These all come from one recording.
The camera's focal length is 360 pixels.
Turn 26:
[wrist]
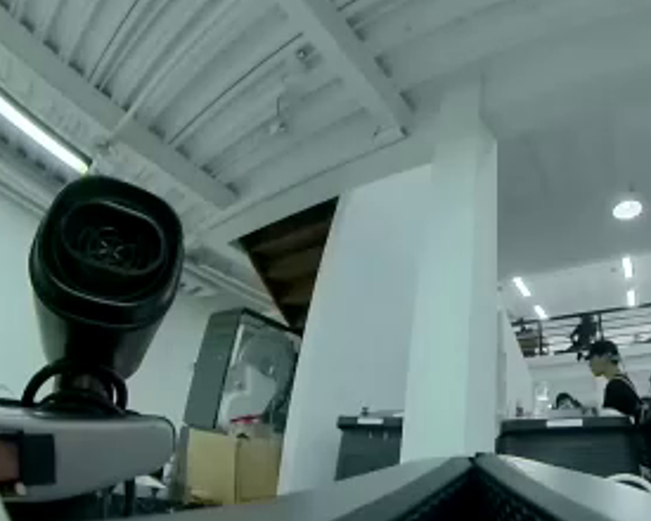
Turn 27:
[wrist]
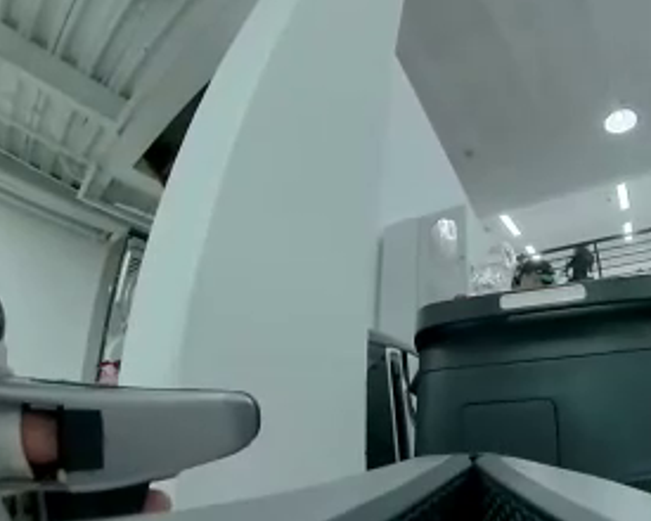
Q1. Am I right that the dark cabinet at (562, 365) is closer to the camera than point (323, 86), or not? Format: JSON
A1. {"result": true}

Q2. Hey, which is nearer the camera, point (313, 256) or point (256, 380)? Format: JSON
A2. {"result": "point (256, 380)"}

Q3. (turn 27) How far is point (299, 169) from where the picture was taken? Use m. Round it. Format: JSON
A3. {"result_m": 0.5}

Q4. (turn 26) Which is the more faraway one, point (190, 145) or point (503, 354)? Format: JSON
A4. {"result": "point (190, 145)"}

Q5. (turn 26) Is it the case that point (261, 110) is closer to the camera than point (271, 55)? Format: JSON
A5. {"result": false}

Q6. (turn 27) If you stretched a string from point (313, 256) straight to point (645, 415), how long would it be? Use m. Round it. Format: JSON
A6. {"result_m": 0.5}

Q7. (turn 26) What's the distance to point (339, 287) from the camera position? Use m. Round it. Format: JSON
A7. {"result_m": 2.0}

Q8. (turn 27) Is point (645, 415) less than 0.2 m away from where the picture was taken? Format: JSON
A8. {"result": false}

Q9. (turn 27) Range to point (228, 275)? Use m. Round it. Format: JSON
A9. {"result_m": 0.4}

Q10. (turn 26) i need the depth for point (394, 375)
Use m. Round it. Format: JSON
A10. {"result_m": 1.8}

